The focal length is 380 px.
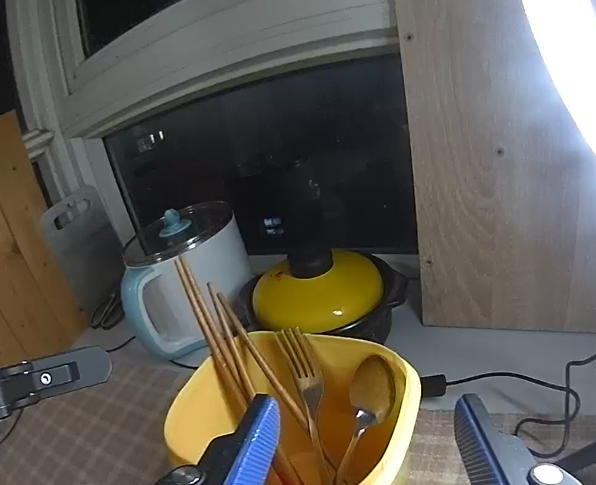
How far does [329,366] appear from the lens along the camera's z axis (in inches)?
9.55

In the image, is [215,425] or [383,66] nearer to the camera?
[215,425]

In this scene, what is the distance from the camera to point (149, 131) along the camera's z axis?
0.628 metres

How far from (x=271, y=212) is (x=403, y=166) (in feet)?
0.746

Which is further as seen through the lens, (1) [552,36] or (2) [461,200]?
(2) [461,200]

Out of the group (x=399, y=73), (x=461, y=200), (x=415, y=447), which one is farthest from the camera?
(x=399, y=73)

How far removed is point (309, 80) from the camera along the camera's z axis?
475 millimetres

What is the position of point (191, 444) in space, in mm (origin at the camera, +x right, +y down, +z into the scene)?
(-71, 120, 205)

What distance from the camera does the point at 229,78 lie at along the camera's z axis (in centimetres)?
47.7

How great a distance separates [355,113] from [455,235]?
8.37 inches

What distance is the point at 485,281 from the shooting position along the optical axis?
37.2cm

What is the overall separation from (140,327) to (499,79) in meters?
0.476

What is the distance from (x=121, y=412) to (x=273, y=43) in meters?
0.484

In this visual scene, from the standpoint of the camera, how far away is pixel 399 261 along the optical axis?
53.9cm

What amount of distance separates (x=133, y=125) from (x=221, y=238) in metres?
0.343

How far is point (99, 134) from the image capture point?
641 mm

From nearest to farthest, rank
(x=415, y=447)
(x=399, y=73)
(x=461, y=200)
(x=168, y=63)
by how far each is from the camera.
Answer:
(x=415, y=447) < (x=461, y=200) < (x=399, y=73) < (x=168, y=63)

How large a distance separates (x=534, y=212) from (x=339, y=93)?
0.931 ft

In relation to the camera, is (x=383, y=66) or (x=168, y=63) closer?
(x=383, y=66)

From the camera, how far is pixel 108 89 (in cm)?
54.2

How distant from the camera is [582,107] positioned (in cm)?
11.7

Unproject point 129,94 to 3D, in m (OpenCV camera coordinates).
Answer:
(-0.273, -0.240, 0.529)

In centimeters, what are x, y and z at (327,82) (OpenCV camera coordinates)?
(3.1, -21.1, 46.7)
